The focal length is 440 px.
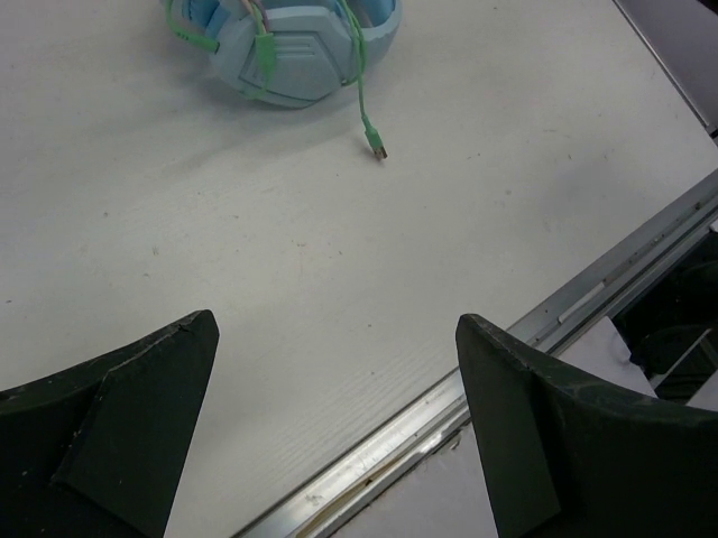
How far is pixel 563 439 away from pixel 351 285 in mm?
294

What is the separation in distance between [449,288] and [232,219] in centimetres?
19.4

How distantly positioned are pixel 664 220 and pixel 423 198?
30.3 centimetres

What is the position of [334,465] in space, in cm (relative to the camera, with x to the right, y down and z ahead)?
(-1.2, 14.2, 32.5)

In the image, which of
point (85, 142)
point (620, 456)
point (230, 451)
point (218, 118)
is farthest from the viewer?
point (218, 118)

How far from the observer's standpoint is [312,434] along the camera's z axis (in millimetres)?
326

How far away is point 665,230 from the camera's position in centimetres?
49.3

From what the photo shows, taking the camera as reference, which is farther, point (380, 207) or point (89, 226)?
point (380, 207)

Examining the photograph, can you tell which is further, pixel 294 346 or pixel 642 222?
pixel 642 222

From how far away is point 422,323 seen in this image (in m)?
0.375

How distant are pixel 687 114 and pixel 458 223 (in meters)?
0.390

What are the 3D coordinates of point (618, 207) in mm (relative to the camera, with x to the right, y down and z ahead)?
(294, -72, 478)

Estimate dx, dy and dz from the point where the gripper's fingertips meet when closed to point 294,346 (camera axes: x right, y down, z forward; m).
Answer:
(-0.038, 0.040, 0.190)

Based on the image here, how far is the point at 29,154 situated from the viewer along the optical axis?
32.1cm

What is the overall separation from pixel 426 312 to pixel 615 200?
27.2 centimetres

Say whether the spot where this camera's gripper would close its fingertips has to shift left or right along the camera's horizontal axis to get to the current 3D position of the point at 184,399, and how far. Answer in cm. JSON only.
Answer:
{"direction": "left", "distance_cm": 4.2}

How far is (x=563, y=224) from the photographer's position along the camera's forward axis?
1.472ft

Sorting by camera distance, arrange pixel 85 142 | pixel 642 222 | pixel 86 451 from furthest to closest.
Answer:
pixel 642 222 → pixel 85 142 → pixel 86 451

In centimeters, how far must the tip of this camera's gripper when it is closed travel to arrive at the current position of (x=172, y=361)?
5.4

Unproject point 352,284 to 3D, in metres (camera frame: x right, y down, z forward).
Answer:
(0.002, 0.009, 0.366)

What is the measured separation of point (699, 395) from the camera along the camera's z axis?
0.449 m

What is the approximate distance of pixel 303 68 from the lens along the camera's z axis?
1.076ft

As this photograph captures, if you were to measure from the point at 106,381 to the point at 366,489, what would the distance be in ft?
0.931

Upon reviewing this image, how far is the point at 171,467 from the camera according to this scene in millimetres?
115

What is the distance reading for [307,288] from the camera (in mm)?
354

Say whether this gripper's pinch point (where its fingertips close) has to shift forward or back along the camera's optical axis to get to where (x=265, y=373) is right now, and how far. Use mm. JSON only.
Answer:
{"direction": "forward", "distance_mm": 178}

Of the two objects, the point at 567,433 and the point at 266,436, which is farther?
the point at 266,436
